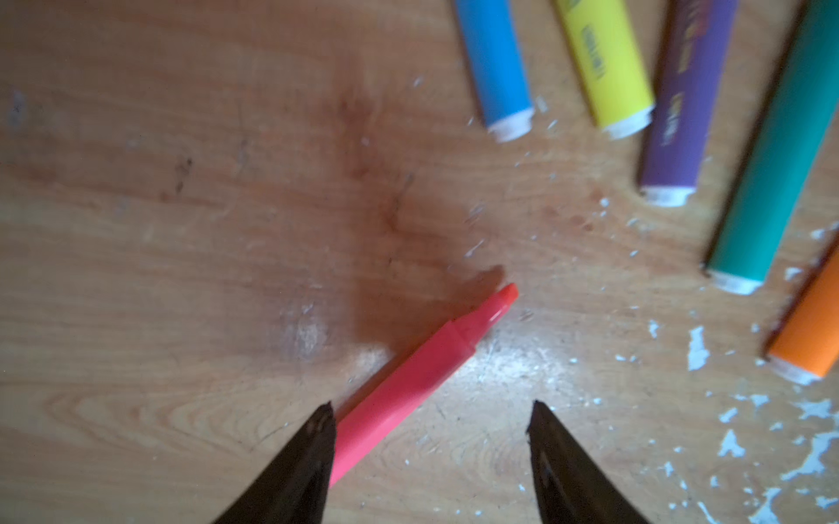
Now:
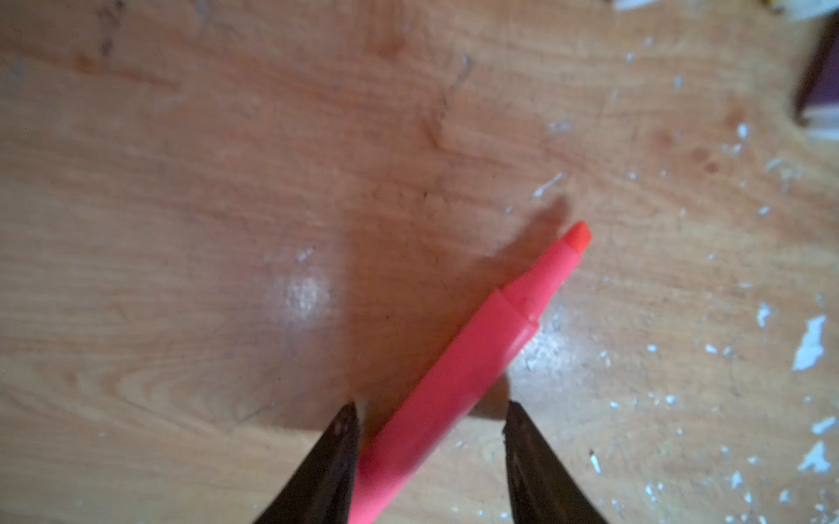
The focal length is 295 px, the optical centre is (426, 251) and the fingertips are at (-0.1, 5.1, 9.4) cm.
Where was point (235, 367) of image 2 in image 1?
[257, 396]
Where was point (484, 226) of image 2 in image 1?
[433, 279]
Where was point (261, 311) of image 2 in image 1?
[277, 351]
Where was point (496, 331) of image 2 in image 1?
[444, 353]
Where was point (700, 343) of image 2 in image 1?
[610, 354]
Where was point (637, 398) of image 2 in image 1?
[570, 401]
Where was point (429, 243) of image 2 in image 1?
[395, 293]
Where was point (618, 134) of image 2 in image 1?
[518, 211]
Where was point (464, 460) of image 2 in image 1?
[439, 464]
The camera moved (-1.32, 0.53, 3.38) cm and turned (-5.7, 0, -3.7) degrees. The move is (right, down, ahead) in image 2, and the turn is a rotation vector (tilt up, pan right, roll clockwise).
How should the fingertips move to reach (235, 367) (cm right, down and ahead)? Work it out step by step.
In image 1: (257, 396)
Lens distortion: small
Without the rotation = (257, 396) rotated by (5.7, 0, 3.7) degrees = (256, 351)
Disparity in x = 256 − 235 = 21 px
Pixels from centre = 256 − 426 = -170 px
Depth = (focal length × move right − pixels from centre × move ahead) / disparity = (295 × (-1.32) − (-170) × 3.38) / 21 = (-389.4 − (-574.6)) / 21 = 185.2 / 21 = 8.8 cm
Right of the camera ≈ -5.8 cm
Down from the camera ≈ 3.3 cm
Offset = (right, down, depth) − fingertips = (-5.8, 3.3, 8.8) − (-0.1, 5.1, 9.4) = (-5.7, -1.8, -0.6) cm
Between the fingers? no
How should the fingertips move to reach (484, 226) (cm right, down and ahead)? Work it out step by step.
In image 1: (433, 279)
Lens distortion: small
Without the rotation = (433, 279) rotated by (5.7, 0, 3.7) degrees = (432, 250)
Disparity in x = 432 − 484 = -52 px
Pixels from centre = 432 − 426 = 6 px
Depth = (focal length × move right − pixels from centre × move ahead) / disparity = (295 × (-1.32) − 6 × 3.38) / (-52) = (-389.4 − 20.28) / (-52) = -409.68 / (-52) = 7.9 cm
Right of the camera = (x − centre x) × depth / focal length = (484 − 426) × 7.9 / 295 = 1.6 cm
Down from the camera = (y − centre y) × depth / focal length = (226 − 251) × 7.9 / 295 = -0.7 cm
Offset = (right, down, depth) − fingertips = (1.6, -0.7, 7.9) − (-0.1, 5.1, 9.4) = (1.7, -5.8, -1.5) cm
Between the fingers? no
